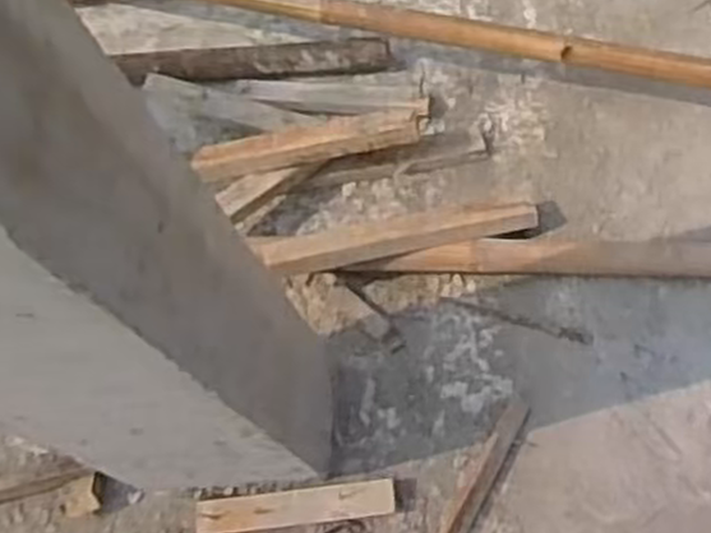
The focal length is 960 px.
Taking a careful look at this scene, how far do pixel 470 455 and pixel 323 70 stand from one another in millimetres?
819

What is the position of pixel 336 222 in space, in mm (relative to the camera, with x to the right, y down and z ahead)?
(-28, -79, 1793)

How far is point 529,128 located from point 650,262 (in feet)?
1.179

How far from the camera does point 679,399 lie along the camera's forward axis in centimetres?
153.6

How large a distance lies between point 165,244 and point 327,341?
0.759 m

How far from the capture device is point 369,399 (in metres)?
1.644

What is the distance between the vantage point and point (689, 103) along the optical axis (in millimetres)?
1739

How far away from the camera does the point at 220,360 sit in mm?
1091

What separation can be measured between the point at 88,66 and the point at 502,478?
0.987m

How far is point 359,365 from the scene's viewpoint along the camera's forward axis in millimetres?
1654

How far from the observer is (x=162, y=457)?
138.0 cm

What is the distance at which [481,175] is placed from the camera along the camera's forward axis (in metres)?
1.783

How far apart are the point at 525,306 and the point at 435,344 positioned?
0.169m

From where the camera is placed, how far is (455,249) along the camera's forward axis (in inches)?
65.19

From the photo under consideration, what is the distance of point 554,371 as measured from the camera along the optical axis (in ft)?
5.241

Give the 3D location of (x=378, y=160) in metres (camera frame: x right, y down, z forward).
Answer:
(0.048, -0.195, 1.799)

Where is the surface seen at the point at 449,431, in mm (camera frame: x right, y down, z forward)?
(162, 280, 1613)

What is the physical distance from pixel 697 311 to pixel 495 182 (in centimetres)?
44.0
